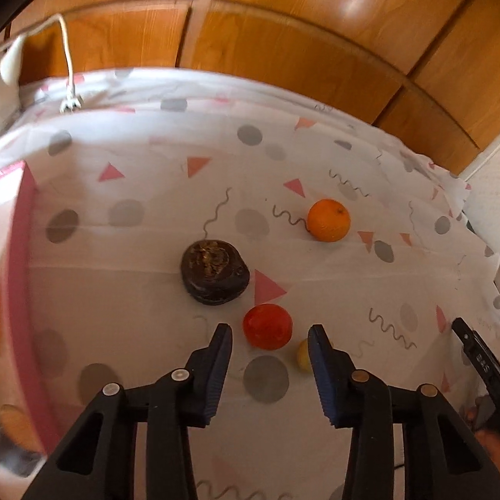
(1) Wider than 70 mm? I mean the dark brown lumpy fruit.
Solution: No
(2) Quick check: how far is the red tomato at (267, 326) from the dark brown lumpy fruit at (214, 276)?
Solution: 41 mm
(3) checking depth order, the orange or the red tomato nearer the camera?
Solution: The red tomato
